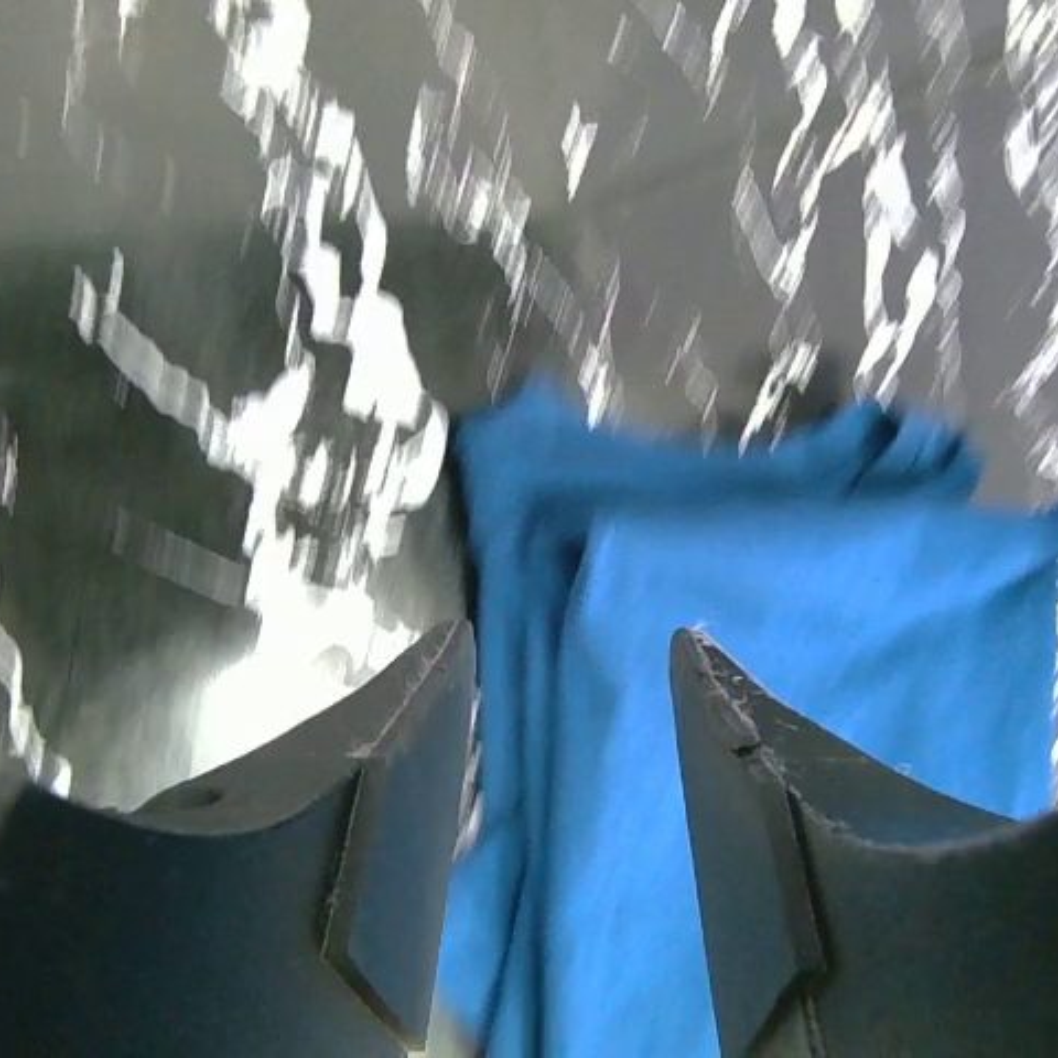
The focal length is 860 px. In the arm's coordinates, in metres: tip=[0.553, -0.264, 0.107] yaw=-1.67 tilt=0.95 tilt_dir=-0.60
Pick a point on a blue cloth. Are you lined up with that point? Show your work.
Blue cloth: pixel (891, 607)
Where the gripper would land if it went straight down: (384, 588)
Error right in the image ~ 0.167 m
Error up in the image ~ -0.013 m
Image right, in the arm's axes = (cos(yaw), sin(yaw)) = (cos(-1.67), sin(-1.67)) = (-0.099, -0.995)
Image up, in the arm's axes = (-sin(yaw), cos(yaw)) = (0.995, -0.099)
Move = error right * image right + error up * image up = 0.167 * (-0.099, -0.995) + (-0.013) * (0.995, -0.099) = (-0.029, -0.165) m
New position = tip + move = (0.553, -0.264) + (-0.029, -0.165) = (0.524, -0.429) m
Length of the move = sqrt((-0.029)**2 + (-0.165)**2) = 0.168 m
Lined up (within 0.02 m)? 0.168 >= 0.02, so no
